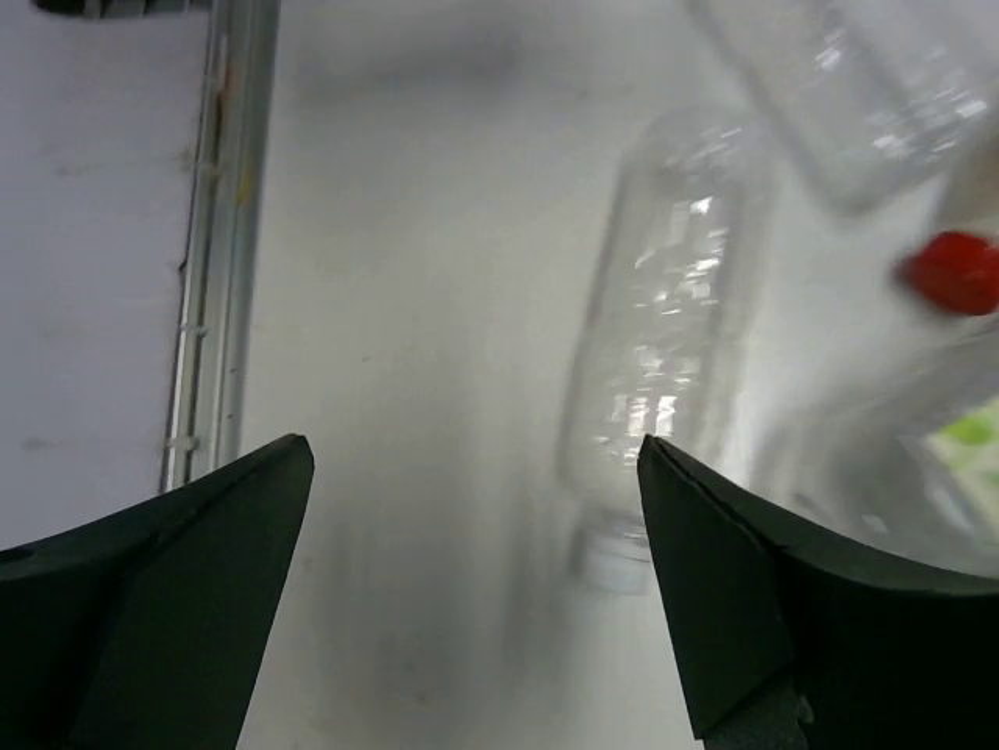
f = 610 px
Say how far the tool tip is from the bottle at <671, 303>.
=> 188 mm
